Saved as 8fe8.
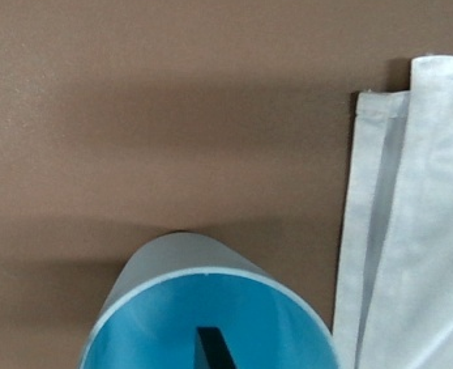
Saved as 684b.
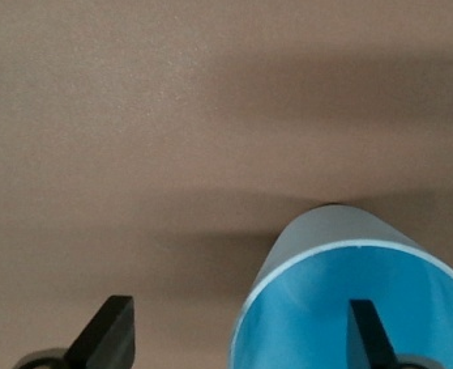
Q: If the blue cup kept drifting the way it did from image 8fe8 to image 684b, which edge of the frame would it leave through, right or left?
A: right
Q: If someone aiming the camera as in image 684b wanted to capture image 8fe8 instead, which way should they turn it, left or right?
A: right
